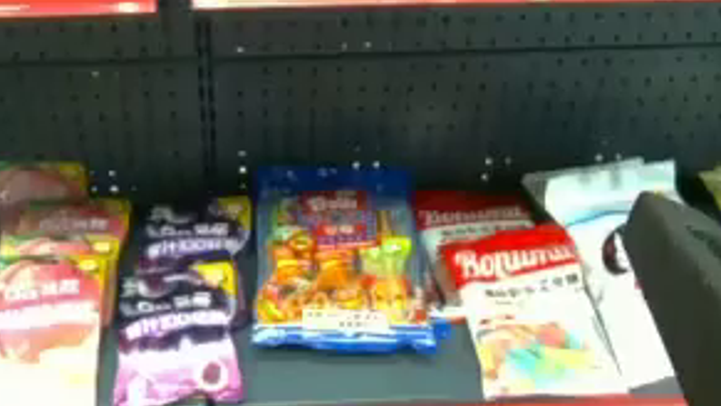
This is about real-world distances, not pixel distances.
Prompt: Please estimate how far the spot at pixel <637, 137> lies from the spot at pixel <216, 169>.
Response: 461 millimetres.

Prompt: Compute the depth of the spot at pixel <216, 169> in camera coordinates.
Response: 865 millimetres.

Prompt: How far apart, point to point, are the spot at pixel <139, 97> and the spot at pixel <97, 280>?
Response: 195 millimetres.

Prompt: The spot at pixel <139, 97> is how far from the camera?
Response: 795 millimetres.

